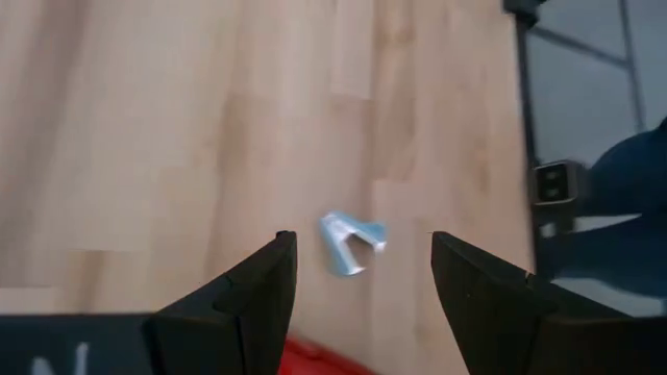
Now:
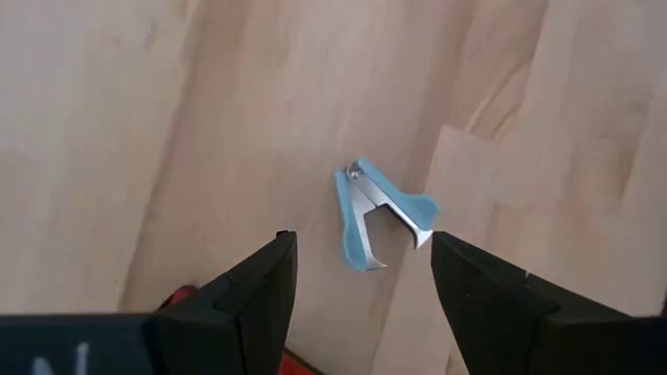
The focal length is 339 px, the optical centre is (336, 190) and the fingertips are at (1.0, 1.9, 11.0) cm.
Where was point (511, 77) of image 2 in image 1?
[405, 144]
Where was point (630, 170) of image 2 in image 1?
[487, 176]
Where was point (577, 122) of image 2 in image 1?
[450, 158]
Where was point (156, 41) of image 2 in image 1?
[200, 164]
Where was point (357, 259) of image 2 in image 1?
[344, 267]
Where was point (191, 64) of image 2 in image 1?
[222, 175]
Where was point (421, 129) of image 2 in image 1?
[362, 185]
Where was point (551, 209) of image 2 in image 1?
[448, 214]
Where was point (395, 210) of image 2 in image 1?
[358, 235]
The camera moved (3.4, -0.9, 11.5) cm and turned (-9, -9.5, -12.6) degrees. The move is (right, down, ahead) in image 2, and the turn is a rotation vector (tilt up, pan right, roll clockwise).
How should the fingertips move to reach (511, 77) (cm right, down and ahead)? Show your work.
Match in image 1: (405, 144)
Lens distortion: small
Corrected for the turn = (405, 144) rotated by (9, 9.5, 12.6) degrees = (485, 109)
Disparity in y = 109 − 77 = 32 px
Pixels from centre = 109 − 190 = -81 px
Depth = (focal length × move down − pixels from centre × move ahead) ÷ disparity = (339 × (-0.9) − (-81) × 11.5) ÷ 32 = (-305.1 − (-931.5)) ÷ 32 = 626.4 ÷ 32 = 19.6 cm
Right of the camera = (x − centre x) × depth ÷ focal length = (511 − 336) × 19.6 ÷ 339 = 10.1 cm
Down from the camera = (y − centre y) × depth ÷ focal length = (77 − 190) × 19.6 ÷ 339 = -6.5 cm
Offset = (right, down, depth) − fingertips = (10.1, -6.5, 19.6) − (1.0, 1.9, 11.0) = (9.1, -8.4, 8.6) cm
Between the fingers? no
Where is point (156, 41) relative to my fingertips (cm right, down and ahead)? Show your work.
Match in image 1: (200, 164)
Lens distortion: small
Corrected for the turn = (200, 164) rotated by (9, 9.5, 12.6) degrees = (273, 89)
Disparity in x = 273 − 156 = 117 px
Pixels from centre = 273 − 336 = -63 px
Depth = (focal length × move right − pixels from centre × move ahead) ÷ disparity = (339 × 3.4 − (-63) × 11.5) ÷ 117 = (1152.6 − (-724.5)) ÷ 117 = 1877.1 ÷ 117 = 16.0 cm
Right of the camera ≈ -8.6 cm
Down from the camera ≈ -7.2 cm
Offset = (right, down, depth) − fingertips = (-8.6, -7.2, 16.0) − (1.0, 1.9, 11.0) = (-9.6, -9.1, 5.0) cm
Between the fingers? no
